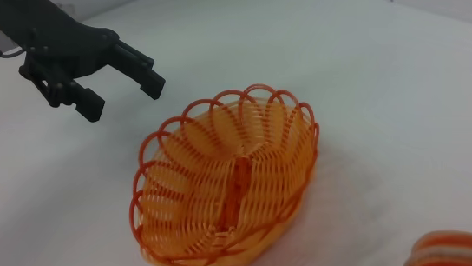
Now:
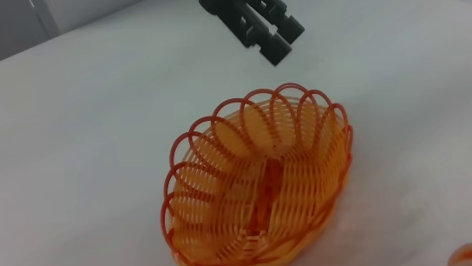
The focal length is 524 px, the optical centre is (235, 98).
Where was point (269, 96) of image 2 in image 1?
[238, 97]
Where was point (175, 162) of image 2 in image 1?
[144, 161]
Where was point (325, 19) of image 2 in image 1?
[292, 27]
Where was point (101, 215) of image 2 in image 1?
[67, 218]
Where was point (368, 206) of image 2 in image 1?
[335, 200]
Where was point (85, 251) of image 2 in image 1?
[51, 255]
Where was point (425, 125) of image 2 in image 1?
[389, 123]
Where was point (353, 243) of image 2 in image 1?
[321, 236]
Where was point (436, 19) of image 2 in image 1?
[399, 26]
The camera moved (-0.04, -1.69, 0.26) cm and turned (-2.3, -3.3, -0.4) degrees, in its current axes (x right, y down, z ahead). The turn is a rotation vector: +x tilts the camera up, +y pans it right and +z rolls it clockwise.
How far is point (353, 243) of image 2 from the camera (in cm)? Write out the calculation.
Same point in image 1: (321, 236)
Lens distortion: small
Without the rotation = (321, 236) rotated by (2.3, 3.3, 0.4) degrees = (350, 216)
Parallax in y = 216 - 243 = -27 px
Pixels from centre = 216 - 98 = 118 px
Depth = (focal length * move down - pixels from centre * move ahead) / parallax = (524 * (-1.69) - 118 * 0.26) / (-27) = (-885.56 - 30.68) / (-27) = -916.24 / (-27) = 33.9 cm
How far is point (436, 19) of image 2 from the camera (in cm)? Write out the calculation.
Same point in image 1: (399, 26)
Lens distortion: small
Without the rotation = (399, 26) rotated by (2.3, 3.3, 0.4) degrees = (435, 4)
Parallax in y = 4 - 19 = -15 px
Pixels from centre = 4 - 98 = -94 px
Depth = (focal length * move down - pixels from centre * move ahead) / parallax = (524 * (-1.69) - (-94) * 0.26) / (-15) = (-885.56 - (-24.44)) / (-15) = -861.12 / (-15) = 57.4 cm
